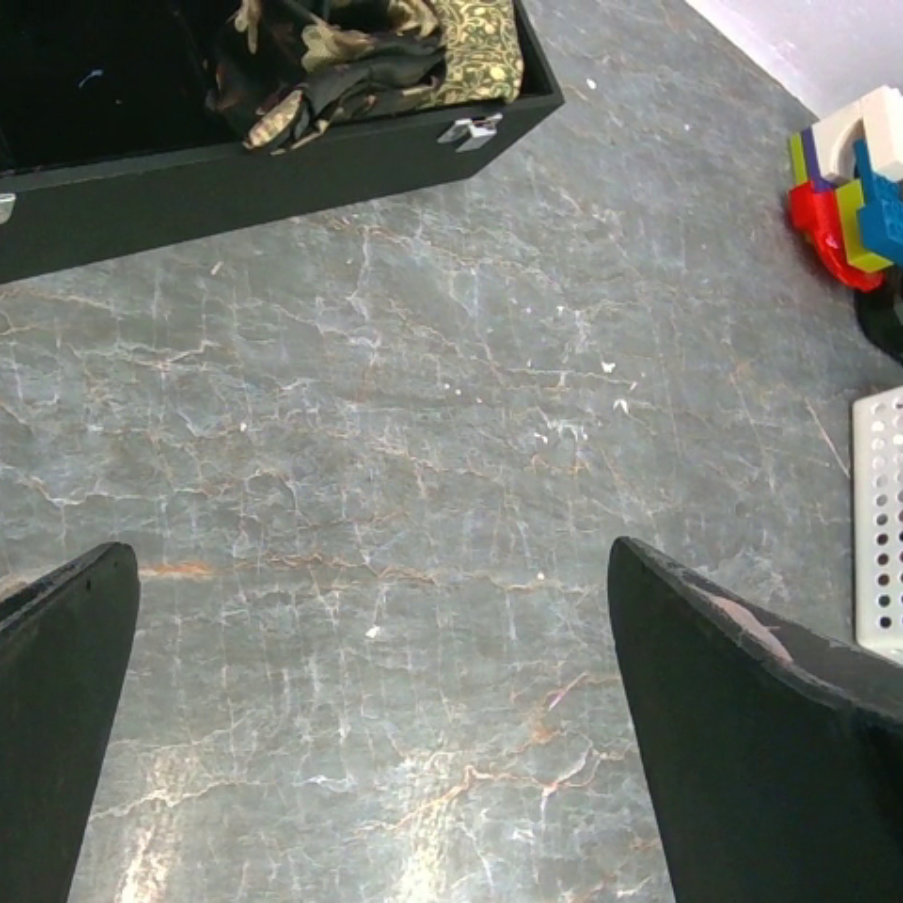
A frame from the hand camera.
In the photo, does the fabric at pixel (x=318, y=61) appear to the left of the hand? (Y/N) Y.
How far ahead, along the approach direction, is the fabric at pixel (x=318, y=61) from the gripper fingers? Estimated 20.7 centimeters.
